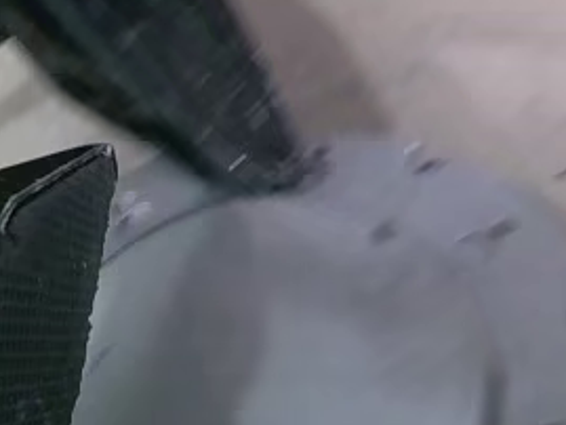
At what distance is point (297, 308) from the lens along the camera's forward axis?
11.6 cm

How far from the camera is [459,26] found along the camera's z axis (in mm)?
185

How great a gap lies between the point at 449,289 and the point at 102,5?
66 mm

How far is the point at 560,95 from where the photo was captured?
16.8 centimetres

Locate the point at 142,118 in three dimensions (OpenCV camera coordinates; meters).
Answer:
(-0.021, -0.014, 0.123)

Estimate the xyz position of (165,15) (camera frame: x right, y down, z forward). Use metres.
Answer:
(-0.018, -0.030, 0.126)

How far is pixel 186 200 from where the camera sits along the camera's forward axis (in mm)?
126

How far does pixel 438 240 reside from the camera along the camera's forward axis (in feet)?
0.390

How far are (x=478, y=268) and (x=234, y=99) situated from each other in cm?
4.3

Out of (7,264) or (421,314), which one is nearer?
(7,264)

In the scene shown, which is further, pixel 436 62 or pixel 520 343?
pixel 436 62

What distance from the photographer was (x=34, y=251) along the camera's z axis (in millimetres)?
79

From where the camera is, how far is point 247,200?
12.5cm

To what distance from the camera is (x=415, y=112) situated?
0.571 feet

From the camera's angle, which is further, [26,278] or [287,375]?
[287,375]

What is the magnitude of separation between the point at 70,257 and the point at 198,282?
0.111 feet

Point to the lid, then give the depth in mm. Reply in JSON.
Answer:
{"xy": [293, 381], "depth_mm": 111}

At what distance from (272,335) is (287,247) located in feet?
0.043
